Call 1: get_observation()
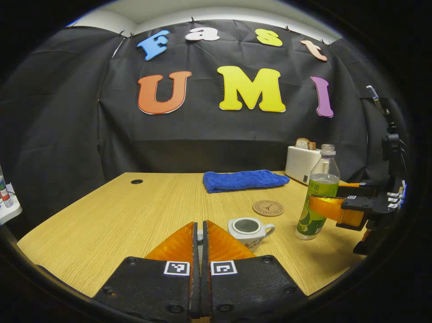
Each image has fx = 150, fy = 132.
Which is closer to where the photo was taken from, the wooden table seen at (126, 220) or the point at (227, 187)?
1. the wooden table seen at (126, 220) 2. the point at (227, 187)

1

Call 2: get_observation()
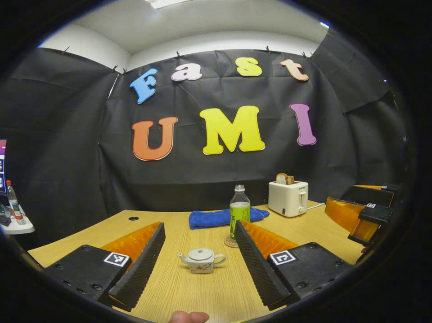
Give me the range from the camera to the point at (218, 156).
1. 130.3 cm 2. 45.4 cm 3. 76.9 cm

3

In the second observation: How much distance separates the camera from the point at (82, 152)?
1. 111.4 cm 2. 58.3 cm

2

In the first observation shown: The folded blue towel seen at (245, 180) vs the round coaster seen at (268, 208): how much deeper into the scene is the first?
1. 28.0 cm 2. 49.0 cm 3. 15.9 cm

3

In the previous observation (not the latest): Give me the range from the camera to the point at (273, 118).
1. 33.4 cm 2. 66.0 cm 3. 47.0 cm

2

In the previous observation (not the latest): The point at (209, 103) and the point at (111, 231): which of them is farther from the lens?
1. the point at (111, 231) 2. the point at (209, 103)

2

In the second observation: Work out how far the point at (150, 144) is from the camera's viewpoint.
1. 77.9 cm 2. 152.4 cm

1

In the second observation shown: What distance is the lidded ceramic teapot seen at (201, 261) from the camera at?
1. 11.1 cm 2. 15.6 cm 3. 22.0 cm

3

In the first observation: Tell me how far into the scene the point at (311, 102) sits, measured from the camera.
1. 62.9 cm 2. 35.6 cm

1

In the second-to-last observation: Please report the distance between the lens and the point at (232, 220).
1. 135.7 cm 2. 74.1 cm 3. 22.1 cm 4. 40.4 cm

3

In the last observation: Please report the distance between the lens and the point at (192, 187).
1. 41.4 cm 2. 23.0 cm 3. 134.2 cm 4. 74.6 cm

4

